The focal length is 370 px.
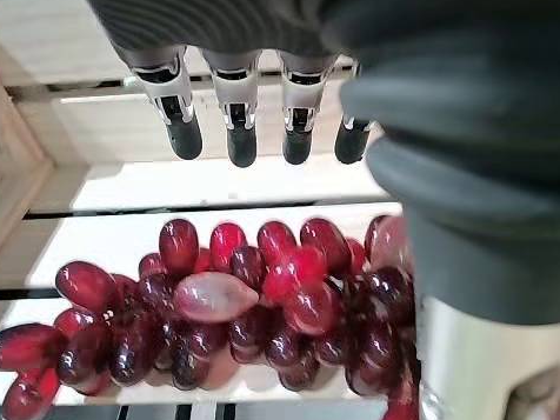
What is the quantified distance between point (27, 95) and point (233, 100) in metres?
0.252

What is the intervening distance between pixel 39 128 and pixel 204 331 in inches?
10.83

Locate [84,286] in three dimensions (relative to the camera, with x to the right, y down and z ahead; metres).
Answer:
(-0.097, 0.038, 0.179)

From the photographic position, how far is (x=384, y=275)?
172mm

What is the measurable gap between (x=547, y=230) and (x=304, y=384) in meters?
0.149

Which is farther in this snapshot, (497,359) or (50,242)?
(50,242)

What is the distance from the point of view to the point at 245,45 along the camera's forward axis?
0.084 meters

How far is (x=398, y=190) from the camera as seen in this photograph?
0.201 feet

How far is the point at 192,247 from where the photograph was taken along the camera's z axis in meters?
0.202

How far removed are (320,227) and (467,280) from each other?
13.6 centimetres

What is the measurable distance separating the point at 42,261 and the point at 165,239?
0.439 ft

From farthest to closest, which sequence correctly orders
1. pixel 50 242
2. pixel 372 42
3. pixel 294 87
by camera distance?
pixel 50 242 → pixel 294 87 → pixel 372 42

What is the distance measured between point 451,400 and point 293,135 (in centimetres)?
12.8

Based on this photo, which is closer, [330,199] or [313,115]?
[313,115]

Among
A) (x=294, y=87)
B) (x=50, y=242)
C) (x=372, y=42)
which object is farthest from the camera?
(x=50, y=242)

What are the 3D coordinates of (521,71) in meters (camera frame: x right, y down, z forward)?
(0.028, -0.016, 0.045)

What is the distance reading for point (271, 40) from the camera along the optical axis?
82 millimetres

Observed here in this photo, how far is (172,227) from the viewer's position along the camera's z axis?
203 mm

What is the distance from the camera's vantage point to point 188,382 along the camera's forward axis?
174mm

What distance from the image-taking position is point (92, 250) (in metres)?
0.275

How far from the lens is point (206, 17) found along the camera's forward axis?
7.6 centimetres

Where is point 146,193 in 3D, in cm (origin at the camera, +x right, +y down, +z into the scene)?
(-11.5, -1.4, 31.9)

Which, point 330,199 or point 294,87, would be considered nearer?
point 294,87
